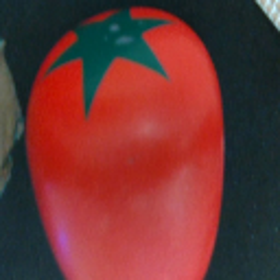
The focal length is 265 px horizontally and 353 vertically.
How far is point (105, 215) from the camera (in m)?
0.06
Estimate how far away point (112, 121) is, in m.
0.06
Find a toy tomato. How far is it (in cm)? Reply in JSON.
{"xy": [125, 147], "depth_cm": 5.7}
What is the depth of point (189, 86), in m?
0.06
